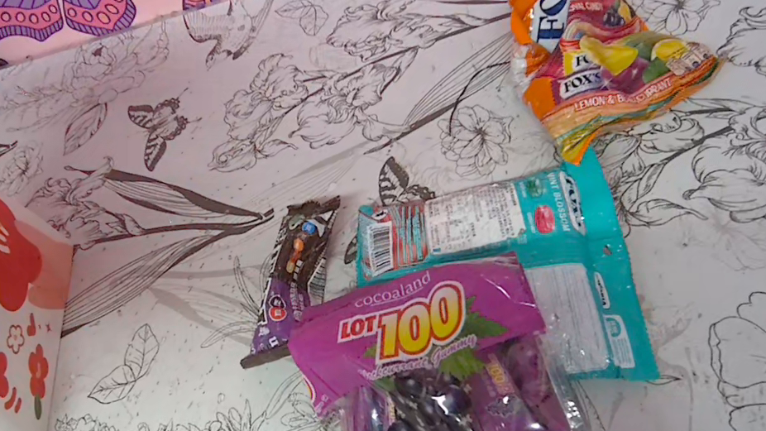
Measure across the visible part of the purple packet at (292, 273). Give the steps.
Real span ≈ 11.2 cm
Opposite edges: (267, 362), (313, 202)
Span in the image = √((313 - 267)² + (362 - 202)²) = 166 px
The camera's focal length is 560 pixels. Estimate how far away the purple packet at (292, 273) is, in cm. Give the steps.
Distance = focal length × real span / span in the image = 560 × 11.2 / 166 = 37.8 cm
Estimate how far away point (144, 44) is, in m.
0.625
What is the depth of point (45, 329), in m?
0.441
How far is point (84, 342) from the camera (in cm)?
45.3
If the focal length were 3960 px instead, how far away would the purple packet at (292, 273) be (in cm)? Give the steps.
Distance = focal length × real span / span in the image = 3960 × 11.2 / 166 = 267.2 cm
